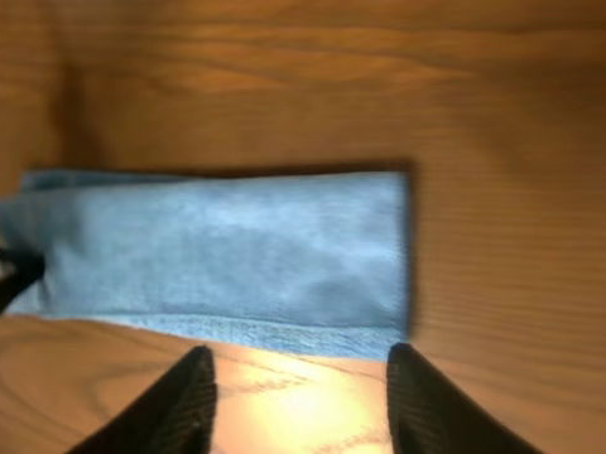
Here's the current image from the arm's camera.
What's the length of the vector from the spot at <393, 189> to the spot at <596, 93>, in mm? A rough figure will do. approx. 105 millimetres
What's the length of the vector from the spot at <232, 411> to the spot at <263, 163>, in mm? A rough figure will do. approx. 163 millimetres
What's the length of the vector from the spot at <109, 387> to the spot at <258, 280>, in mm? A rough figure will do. approx. 151 millimetres
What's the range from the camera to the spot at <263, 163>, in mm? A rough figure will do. approx. 252 millimetres
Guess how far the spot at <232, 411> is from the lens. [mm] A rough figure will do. approx. 267 millimetres
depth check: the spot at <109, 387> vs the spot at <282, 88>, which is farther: the spot at <109, 387>
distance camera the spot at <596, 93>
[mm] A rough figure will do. approx. 197 millimetres
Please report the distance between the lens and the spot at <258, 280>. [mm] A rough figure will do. approx. 254 millimetres
